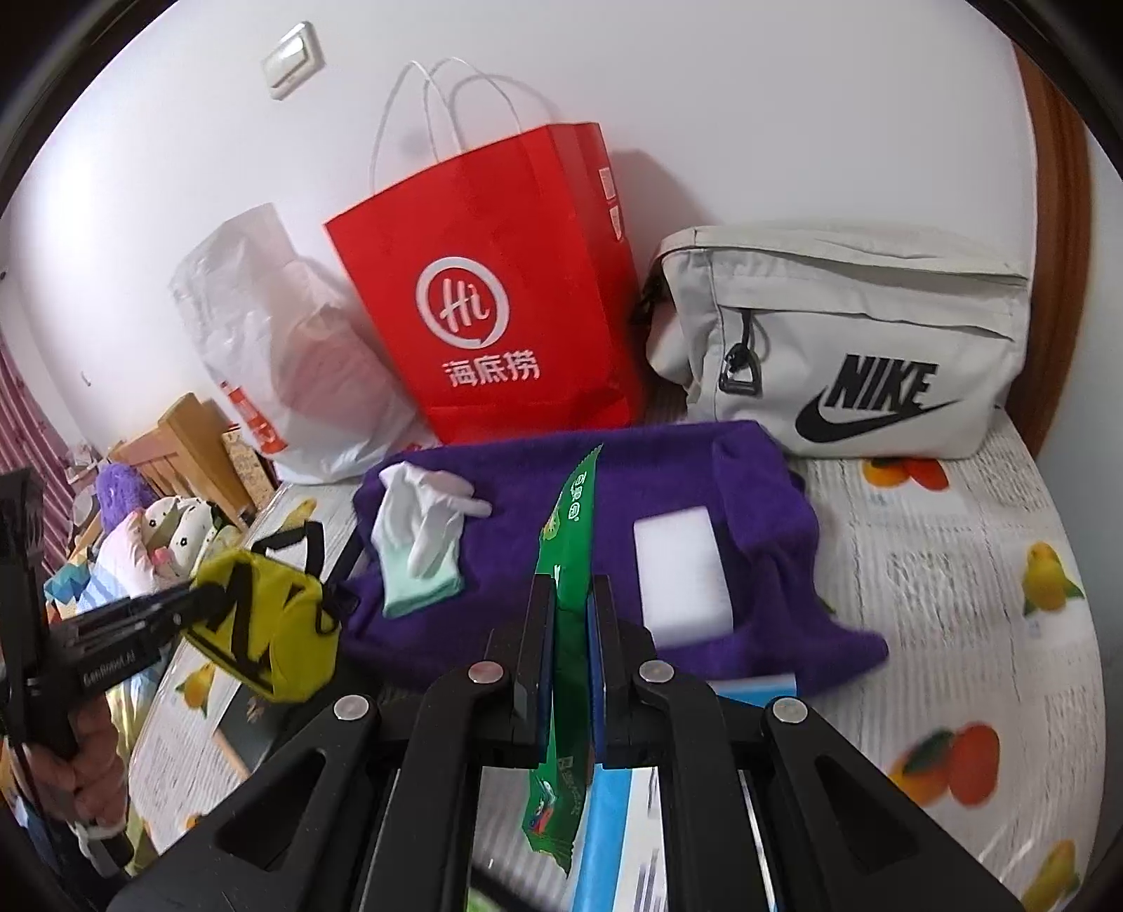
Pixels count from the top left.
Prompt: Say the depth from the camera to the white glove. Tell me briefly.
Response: About 13.3 inches from the camera.

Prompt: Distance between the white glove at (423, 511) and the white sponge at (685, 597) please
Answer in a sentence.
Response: I get 8.6 inches.

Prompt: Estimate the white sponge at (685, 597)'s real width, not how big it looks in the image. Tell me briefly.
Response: 1.9 inches, roughly.

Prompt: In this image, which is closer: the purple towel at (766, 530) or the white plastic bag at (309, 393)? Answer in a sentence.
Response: I'd say the purple towel.

